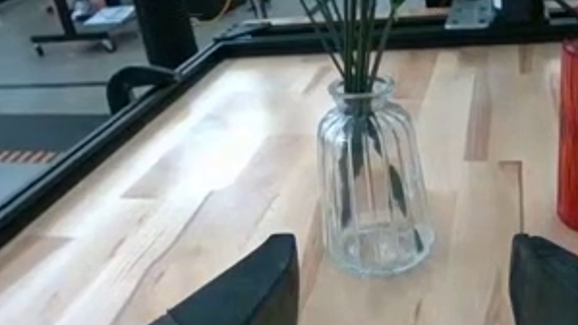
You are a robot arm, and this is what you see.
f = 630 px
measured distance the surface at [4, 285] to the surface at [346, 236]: 234 millimeters
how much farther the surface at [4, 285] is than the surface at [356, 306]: 81 millimeters
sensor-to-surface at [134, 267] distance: 415 millimeters
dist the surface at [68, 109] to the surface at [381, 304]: 3210 millimeters
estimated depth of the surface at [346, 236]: 339 millimeters
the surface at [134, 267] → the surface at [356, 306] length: 154 millimeters
